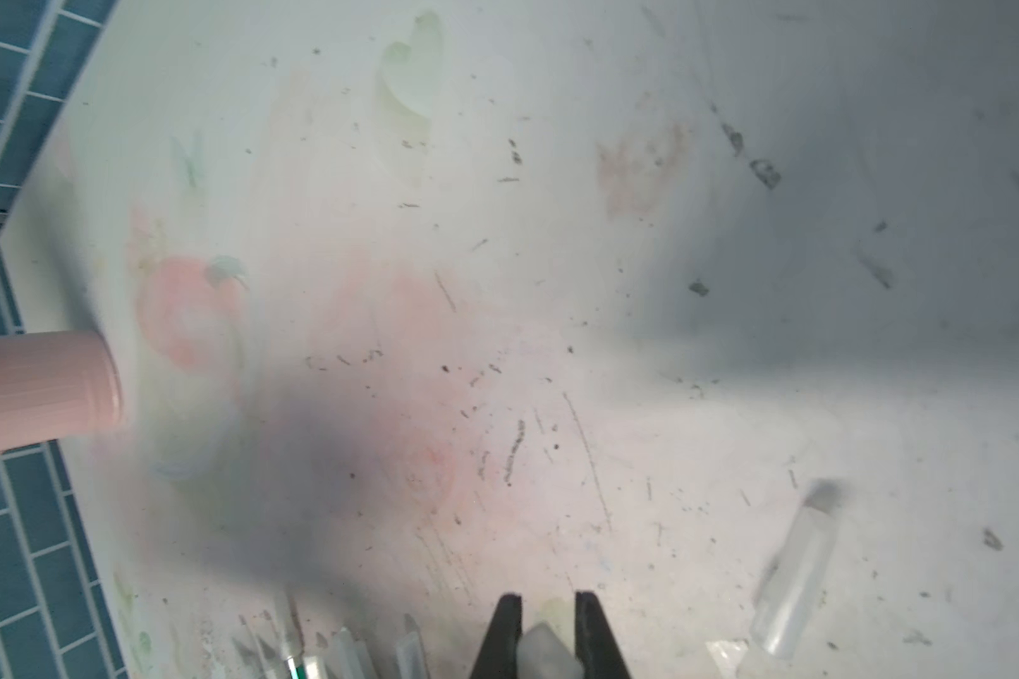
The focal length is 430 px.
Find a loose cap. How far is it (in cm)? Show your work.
Location: (795, 579)
Edge pixels: (764, 650), (827, 513)
Span in pixels = sqrt((827 - 764)^2 + (650 - 513)^2) = 151 px
Real span: about 4.9 cm
Distance from the camera = focal length * real span / span in pixels = 430 * 4.9 / 151 = 14.0 cm
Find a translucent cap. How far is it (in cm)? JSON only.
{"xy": [547, 672], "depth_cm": 7.4}
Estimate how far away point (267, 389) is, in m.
0.263
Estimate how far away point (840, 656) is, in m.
0.127
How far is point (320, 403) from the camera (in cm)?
23.8
